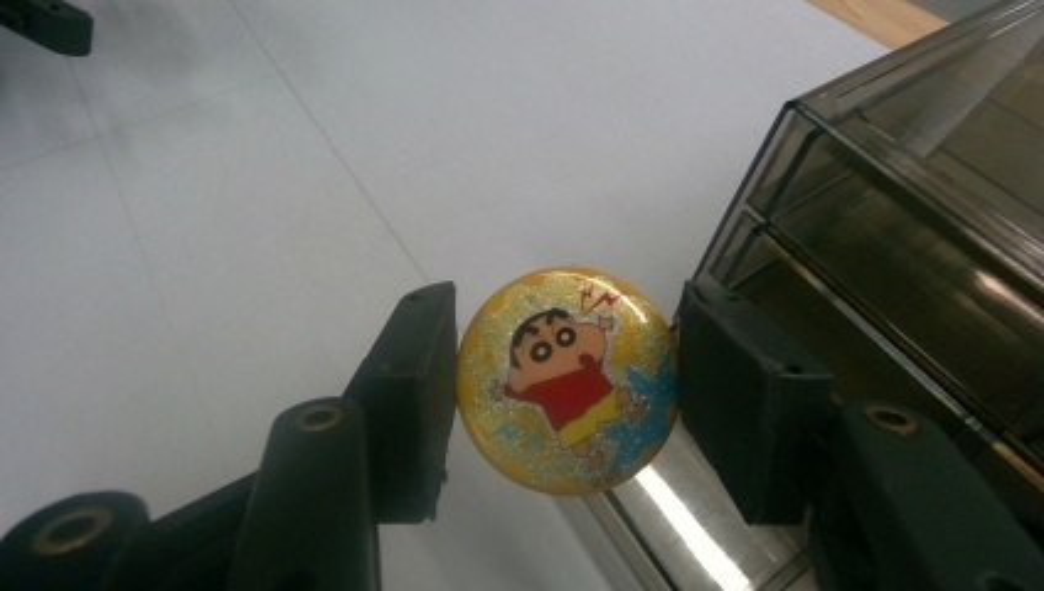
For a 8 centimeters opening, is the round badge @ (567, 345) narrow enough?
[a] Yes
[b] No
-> a
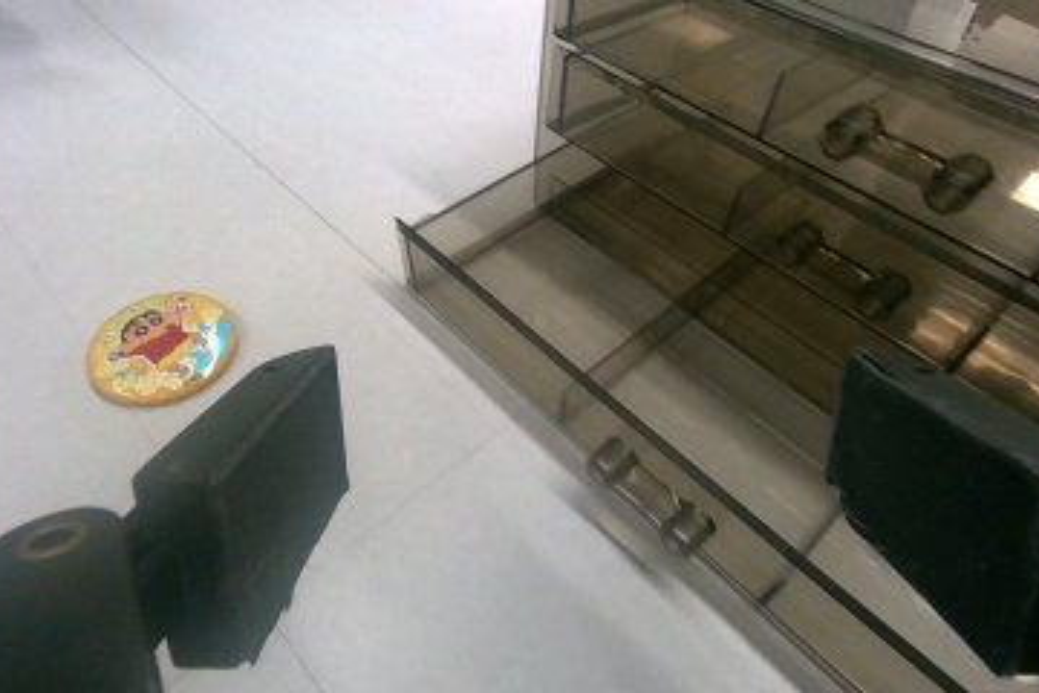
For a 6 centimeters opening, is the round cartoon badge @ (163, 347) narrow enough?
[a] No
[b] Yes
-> b
